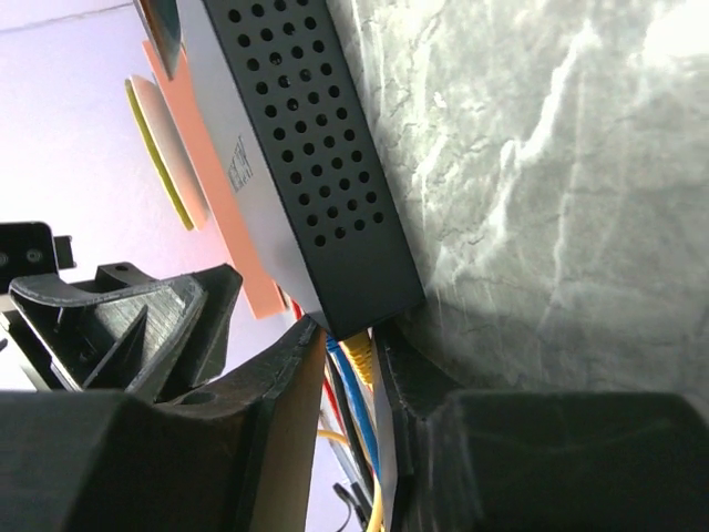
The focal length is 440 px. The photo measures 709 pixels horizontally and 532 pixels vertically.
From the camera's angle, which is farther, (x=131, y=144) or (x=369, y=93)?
(x=131, y=144)

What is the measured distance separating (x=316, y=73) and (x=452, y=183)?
0.043 m

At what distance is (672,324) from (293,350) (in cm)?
7.6

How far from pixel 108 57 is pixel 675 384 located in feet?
2.590

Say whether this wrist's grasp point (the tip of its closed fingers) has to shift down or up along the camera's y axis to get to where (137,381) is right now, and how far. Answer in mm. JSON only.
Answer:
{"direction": "down", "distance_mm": 35}

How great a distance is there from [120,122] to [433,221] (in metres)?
0.710

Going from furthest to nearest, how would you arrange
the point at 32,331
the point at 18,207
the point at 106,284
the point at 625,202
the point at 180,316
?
the point at 18,207 > the point at 106,284 > the point at 32,331 > the point at 180,316 > the point at 625,202

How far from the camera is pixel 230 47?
9.3cm

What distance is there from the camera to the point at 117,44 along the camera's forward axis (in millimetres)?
643

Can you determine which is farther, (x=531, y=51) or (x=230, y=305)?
(x=230, y=305)

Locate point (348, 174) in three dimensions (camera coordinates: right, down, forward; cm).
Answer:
(-0.3, -2.1, 10.1)

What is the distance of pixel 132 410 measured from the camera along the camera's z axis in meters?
0.036

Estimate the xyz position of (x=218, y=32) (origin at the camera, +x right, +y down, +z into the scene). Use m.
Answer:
(-0.031, -0.049, 0.092)

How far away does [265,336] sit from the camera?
2.425 ft

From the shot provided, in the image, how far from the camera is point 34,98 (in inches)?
24.27

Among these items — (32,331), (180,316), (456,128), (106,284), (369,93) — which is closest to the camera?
(456,128)

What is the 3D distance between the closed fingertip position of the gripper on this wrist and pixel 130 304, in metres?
0.119

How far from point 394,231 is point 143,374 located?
153mm

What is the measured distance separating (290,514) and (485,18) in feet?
0.311

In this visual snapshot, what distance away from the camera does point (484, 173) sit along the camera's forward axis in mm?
67

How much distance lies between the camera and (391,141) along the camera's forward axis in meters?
0.092

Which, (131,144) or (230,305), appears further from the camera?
(131,144)

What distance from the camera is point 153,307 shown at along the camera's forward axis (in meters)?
0.201

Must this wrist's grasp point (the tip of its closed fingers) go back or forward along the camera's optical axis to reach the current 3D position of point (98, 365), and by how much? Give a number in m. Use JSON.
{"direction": "forward", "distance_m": 0.054}

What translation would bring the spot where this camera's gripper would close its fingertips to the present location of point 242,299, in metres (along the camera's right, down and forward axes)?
(-0.195, 0.041, 0.573)

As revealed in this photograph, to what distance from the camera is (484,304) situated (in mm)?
83

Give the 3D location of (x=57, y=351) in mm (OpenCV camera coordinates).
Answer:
(-151, 43, 212)
